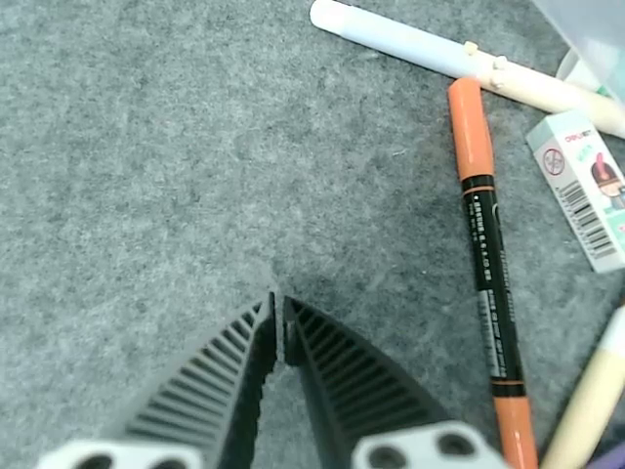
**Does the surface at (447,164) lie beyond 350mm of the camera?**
no

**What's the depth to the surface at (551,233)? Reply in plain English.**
The range from the camera to the surface at (551,233) is 166mm.

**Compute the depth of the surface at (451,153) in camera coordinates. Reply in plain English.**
As far as I can tell, the surface at (451,153) is 172mm from the camera.

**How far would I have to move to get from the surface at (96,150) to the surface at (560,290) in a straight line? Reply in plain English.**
The distance of the surface at (96,150) from the surface at (560,290) is about 178mm.

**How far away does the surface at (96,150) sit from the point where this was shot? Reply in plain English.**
The camera sees the surface at (96,150) at a depth of 166mm.

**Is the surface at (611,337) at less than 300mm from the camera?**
yes

